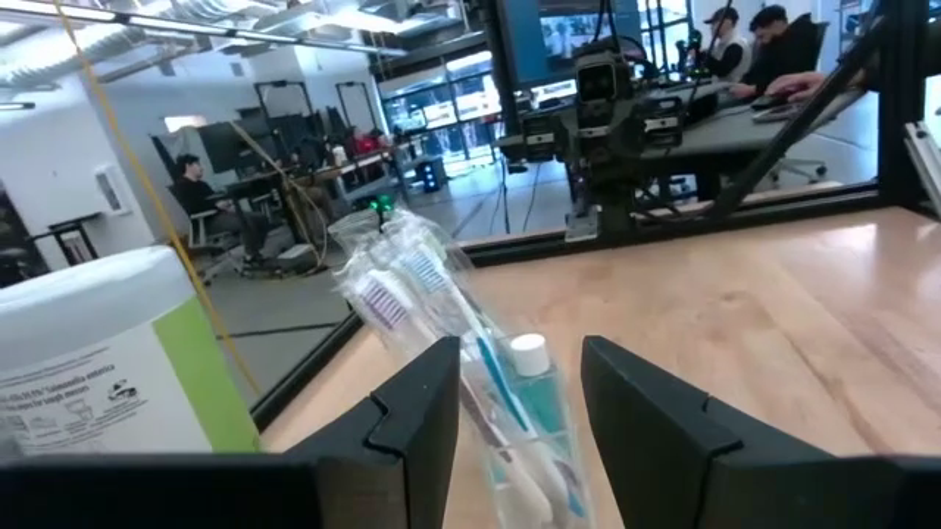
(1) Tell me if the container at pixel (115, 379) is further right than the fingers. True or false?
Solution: false
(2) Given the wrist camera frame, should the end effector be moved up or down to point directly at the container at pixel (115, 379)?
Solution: down
